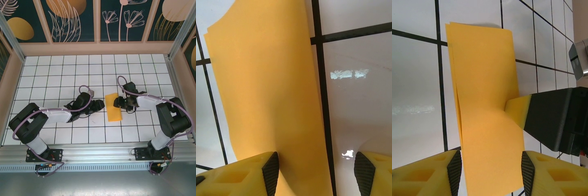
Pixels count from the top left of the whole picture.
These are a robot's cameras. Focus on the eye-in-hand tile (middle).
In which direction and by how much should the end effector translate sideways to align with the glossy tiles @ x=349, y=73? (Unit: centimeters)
Best guess: 1.6 cm to the right.
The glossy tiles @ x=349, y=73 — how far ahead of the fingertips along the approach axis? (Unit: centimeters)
1.3 cm or so.
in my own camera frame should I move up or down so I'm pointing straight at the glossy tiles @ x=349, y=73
Camera frame says up.
